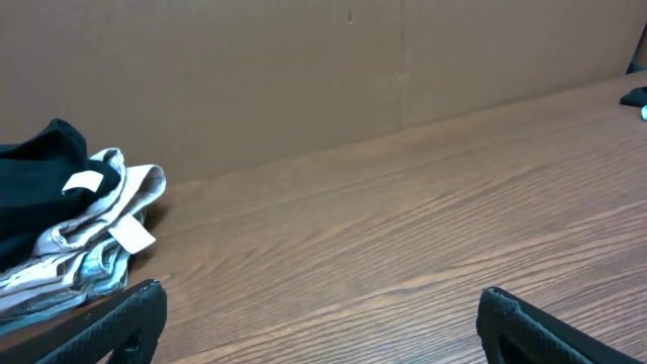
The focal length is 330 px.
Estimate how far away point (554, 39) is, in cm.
70.5
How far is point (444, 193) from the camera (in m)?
0.456
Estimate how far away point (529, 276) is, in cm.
31.0
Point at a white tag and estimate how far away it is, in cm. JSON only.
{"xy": [128, 233], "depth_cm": 39.5}
